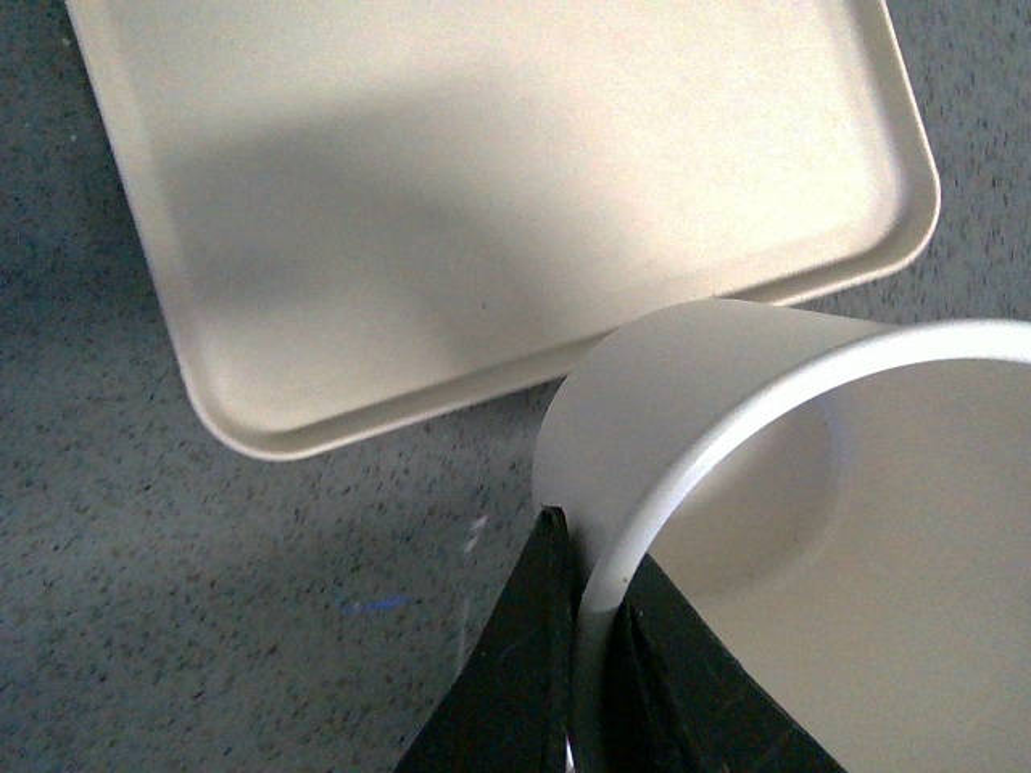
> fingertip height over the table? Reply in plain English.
The fingertips are 13.7 cm off the table.
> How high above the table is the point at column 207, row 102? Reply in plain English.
Measured up from the table, the point at column 207, row 102 is at 0.0 cm.
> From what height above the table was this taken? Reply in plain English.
The lens's height over the table is 23.8 cm.
